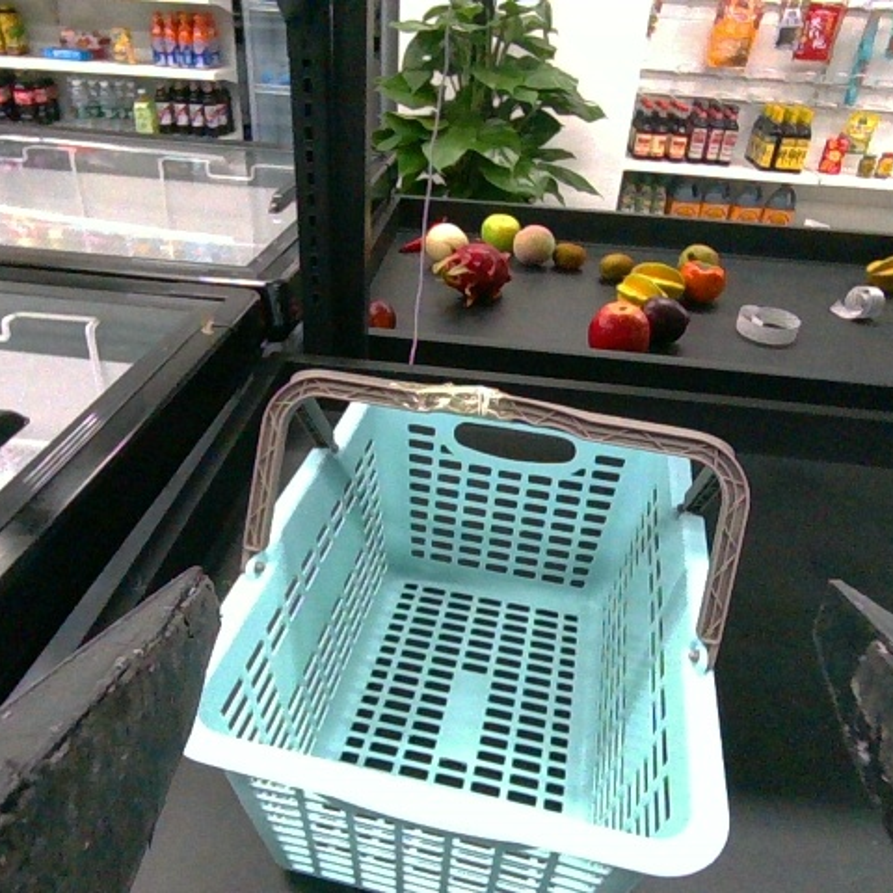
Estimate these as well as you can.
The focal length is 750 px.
the basket seen at 458,806 camera depth:
342 mm
Image-frame vertical shift to point the jaws at the basket seen at 458,806:
down
